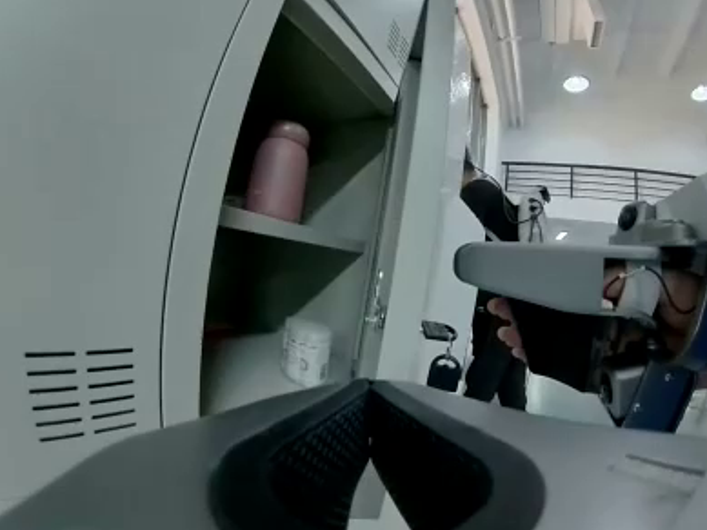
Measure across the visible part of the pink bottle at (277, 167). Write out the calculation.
Actual size ~ 7.2 cm
Edges: (253, 162), (306, 175)
Size in pixels = sqrt((306 - 253)**2 + (175 - 162)**2) = 55 px
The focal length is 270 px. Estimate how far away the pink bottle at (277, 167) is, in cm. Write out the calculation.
Distance = focal length * actual size / size in pixels = 270 * 7.2 / 55 = 35.3 cm
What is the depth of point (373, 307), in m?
0.42
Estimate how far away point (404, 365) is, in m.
0.15
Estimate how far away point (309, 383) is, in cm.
34.5
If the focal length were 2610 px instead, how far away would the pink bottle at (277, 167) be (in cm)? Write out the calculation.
Distance = focal length * actual size / size in pixels = 2610 * 7.2 / 55 = 341.7 cm
